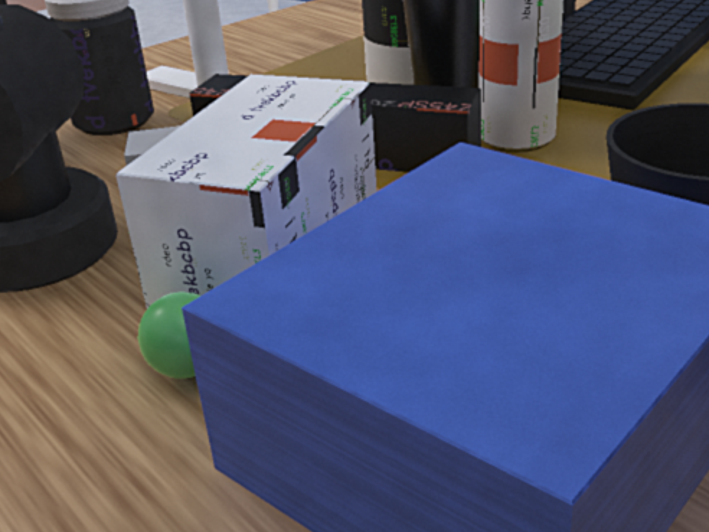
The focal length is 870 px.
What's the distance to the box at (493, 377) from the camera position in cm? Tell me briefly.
About 26.7 cm from the camera.
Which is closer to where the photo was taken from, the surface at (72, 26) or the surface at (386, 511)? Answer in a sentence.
The surface at (386, 511) is closer.
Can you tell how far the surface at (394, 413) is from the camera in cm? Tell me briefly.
Maybe 25.6 cm.
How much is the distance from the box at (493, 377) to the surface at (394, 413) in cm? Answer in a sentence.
They're about 3.4 cm apart.
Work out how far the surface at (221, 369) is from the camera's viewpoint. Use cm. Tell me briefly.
31.4 cm, roughly.
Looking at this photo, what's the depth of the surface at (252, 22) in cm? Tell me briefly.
Looks like 92.7 cm.
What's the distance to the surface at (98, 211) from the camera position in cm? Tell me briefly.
Approximately 49.7 cm.
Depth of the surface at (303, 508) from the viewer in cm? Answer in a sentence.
The camera is 31.9 cm from the surface at (303, 508).
